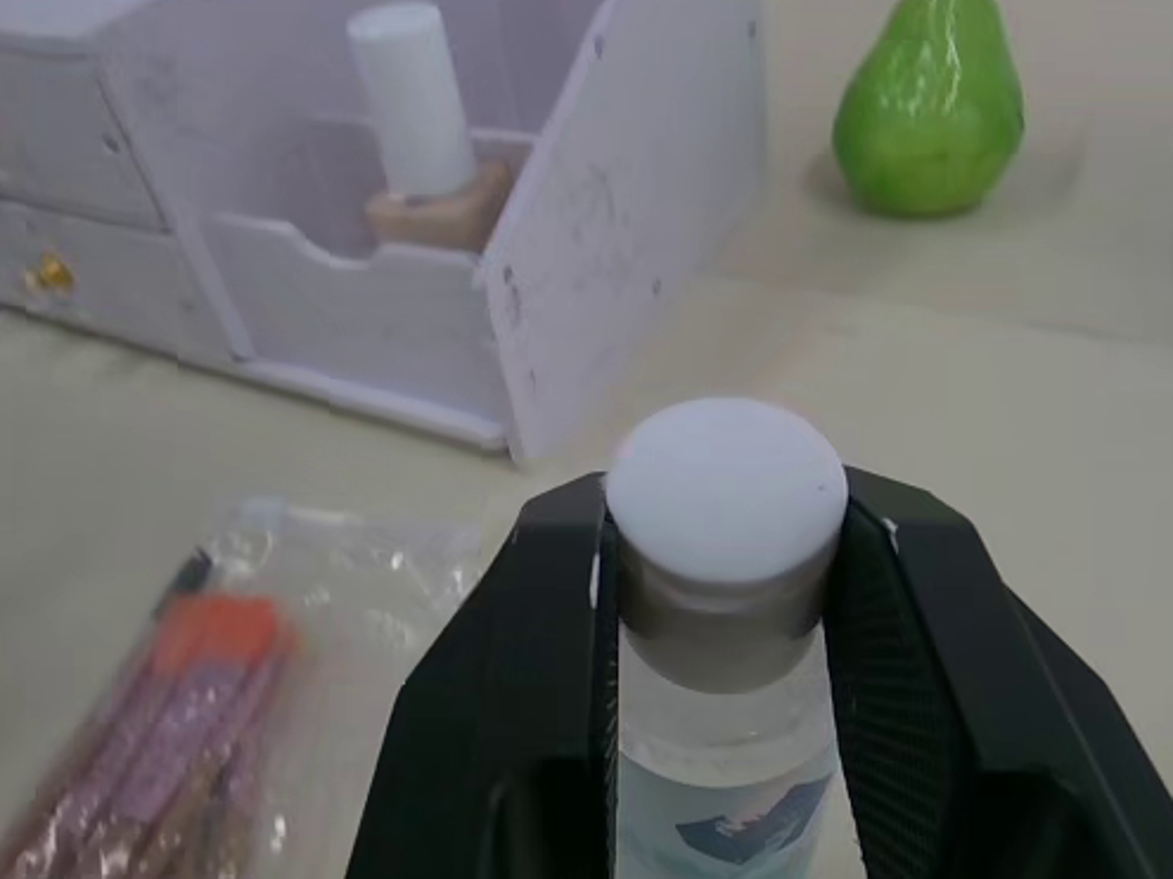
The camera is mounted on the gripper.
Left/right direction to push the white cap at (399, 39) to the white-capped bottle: right.
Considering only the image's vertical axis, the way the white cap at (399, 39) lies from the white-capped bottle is up.
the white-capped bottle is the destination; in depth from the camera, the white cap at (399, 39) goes closer
